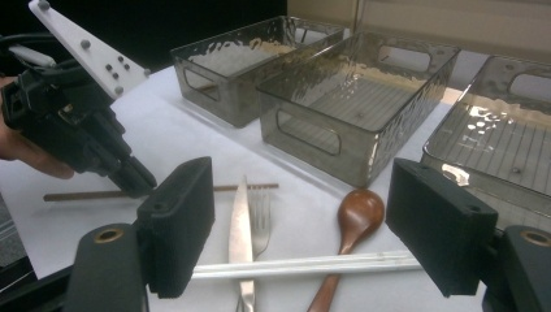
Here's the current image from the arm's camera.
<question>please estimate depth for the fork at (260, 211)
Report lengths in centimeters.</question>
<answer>29 centimeters</answer>
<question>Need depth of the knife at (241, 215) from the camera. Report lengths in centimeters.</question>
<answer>26 centimeters</answer>
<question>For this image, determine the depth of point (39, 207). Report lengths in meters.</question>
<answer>0.31 meters</answer>
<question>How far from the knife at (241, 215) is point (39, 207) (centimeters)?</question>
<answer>23 centimeters</answer>
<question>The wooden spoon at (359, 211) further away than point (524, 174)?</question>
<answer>nope</answer>
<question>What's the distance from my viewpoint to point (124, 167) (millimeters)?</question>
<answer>272 millimeters</answer>
